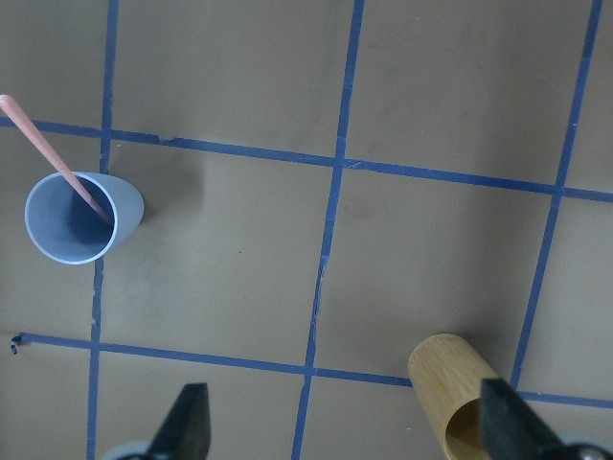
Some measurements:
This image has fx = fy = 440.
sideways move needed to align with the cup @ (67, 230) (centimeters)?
Roughly 24.1cm to the left for the cup @ (67, 230).
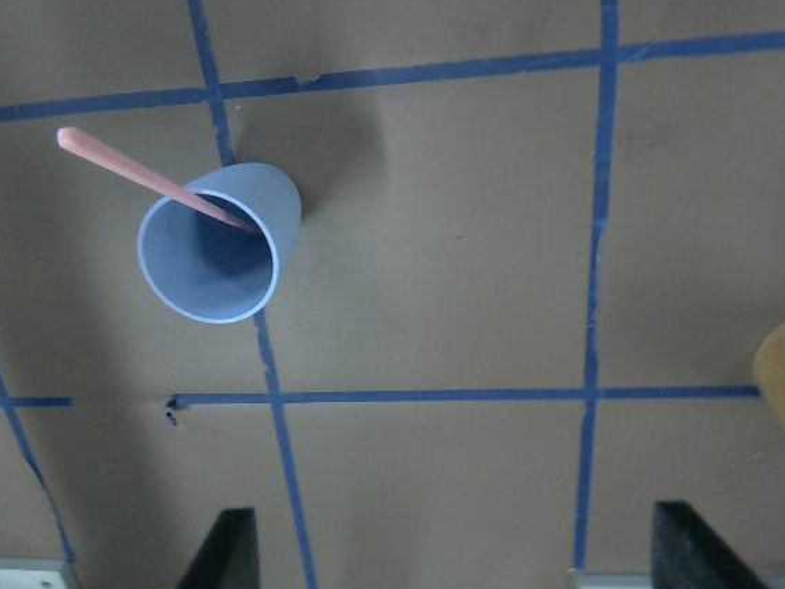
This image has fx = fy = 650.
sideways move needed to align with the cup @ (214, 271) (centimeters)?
Roughly 13.0cm to the left for the cup @ (214, 271).
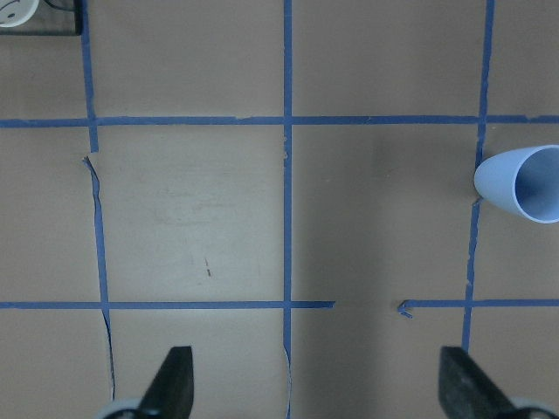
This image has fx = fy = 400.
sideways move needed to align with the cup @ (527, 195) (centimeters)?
Roughly 28.2cm to the right for the cup @ (527, 195).
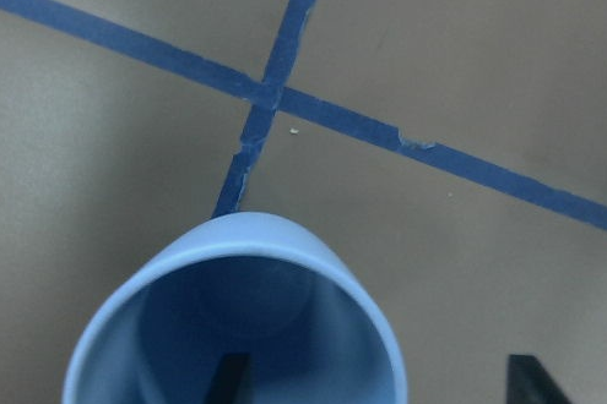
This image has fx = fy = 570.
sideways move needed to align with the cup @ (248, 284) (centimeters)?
Roughly 4.6cm to the left for the cup @ (248, 284).
